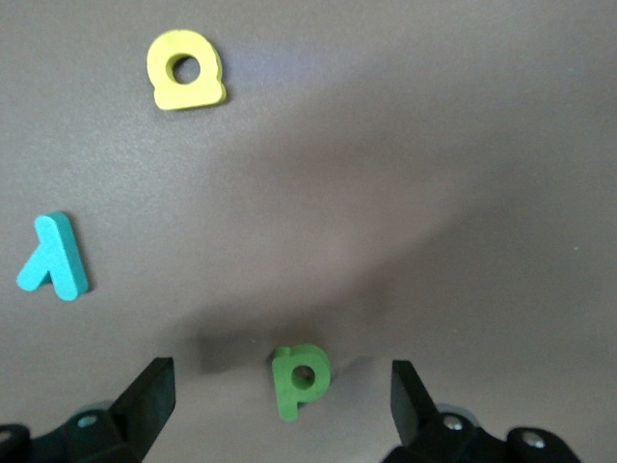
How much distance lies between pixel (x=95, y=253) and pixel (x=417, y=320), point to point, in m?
0.137m.
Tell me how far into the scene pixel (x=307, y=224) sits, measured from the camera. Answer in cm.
15.0cm.
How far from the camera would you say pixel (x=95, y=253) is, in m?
0.152m.
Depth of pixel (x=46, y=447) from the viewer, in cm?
9.9cm.
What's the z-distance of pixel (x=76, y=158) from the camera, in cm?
14.3cm.
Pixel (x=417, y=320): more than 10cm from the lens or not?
Yes.
